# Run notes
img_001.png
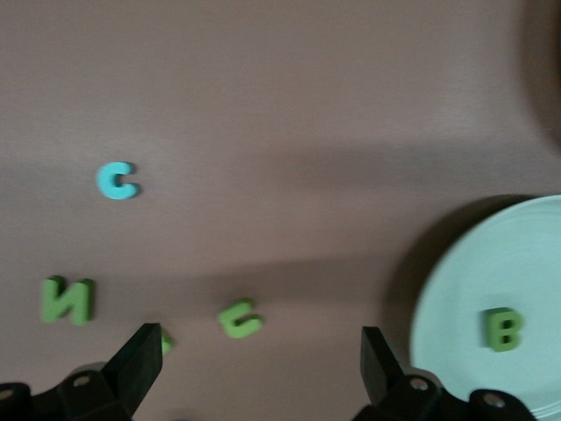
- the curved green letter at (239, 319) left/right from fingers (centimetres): left 2
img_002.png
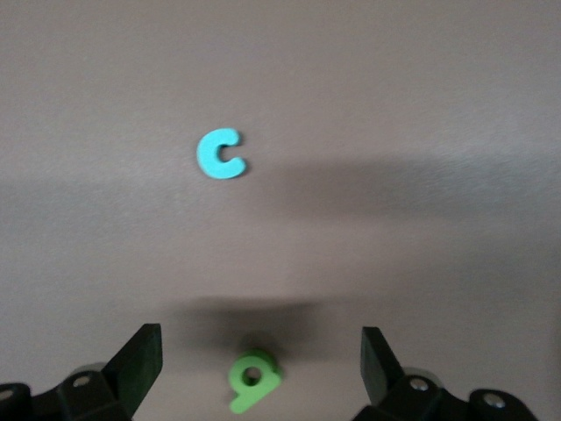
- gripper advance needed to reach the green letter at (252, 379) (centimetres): 2
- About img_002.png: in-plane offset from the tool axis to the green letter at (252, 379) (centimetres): left 1; down 3
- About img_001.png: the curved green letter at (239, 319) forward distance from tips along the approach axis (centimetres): 8
